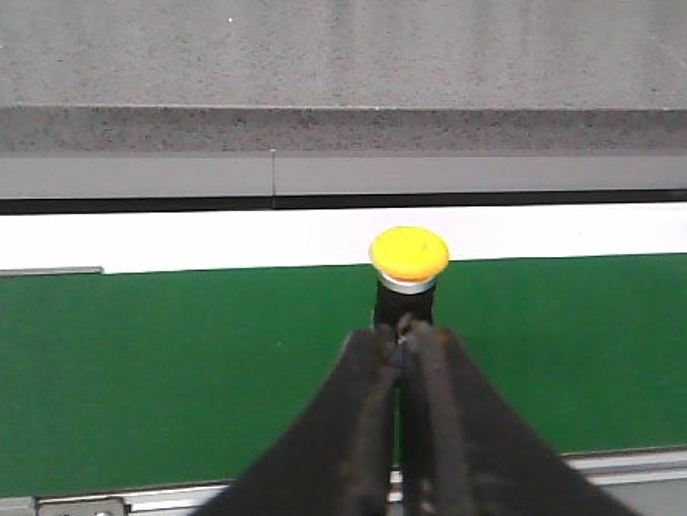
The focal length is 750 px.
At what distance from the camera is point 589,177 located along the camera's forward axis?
25.28 inches

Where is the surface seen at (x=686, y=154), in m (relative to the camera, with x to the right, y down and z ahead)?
(0.294, -0.088, 0.628)

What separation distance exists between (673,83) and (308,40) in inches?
12.79

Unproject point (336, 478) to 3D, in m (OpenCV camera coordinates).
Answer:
(-0.001, 0.021, 0.076)

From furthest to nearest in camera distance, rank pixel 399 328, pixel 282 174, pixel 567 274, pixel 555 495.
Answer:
1. pixel 282 174
2. pixel 567 274
3. pixel 399 328
4. pixel 555 495

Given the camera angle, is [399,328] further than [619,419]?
No

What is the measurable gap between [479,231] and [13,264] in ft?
1.15

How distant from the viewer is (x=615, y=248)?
59.7cm

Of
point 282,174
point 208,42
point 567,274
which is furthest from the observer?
point 208,42

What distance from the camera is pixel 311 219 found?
0.62 metres

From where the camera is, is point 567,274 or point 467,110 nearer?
point 567,274

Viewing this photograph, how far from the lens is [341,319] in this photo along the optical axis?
422 millimetres

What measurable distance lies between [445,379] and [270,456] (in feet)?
0.09

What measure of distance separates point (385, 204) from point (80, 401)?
333 mm

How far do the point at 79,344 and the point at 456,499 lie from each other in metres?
0.36

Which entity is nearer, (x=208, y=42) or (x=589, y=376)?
(x=589, y=376)

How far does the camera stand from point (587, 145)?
61.0 cm

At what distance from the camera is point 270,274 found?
452 millimetres

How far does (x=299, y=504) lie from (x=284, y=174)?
557 millimetres

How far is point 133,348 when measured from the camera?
15.78 inches

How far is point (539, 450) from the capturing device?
0.263 ft

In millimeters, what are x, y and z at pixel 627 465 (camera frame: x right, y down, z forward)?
(133, 97, 355)

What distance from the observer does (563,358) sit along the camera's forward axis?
39.9cm
